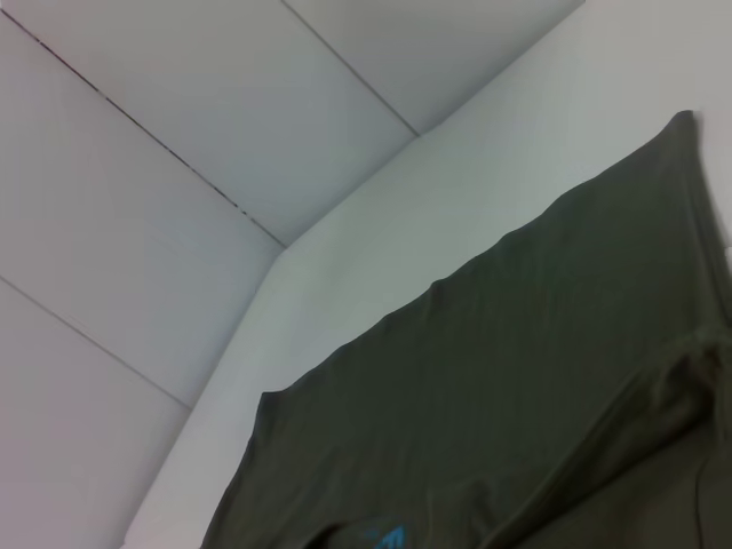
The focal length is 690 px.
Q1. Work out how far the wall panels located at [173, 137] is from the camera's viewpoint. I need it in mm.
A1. 1236mm

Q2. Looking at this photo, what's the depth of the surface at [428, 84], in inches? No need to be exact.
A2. 40in

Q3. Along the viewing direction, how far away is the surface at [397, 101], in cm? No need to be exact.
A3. 105cm

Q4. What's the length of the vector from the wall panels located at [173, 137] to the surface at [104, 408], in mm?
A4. 497mm

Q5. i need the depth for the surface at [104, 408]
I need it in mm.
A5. 999mm

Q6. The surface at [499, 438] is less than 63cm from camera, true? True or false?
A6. True

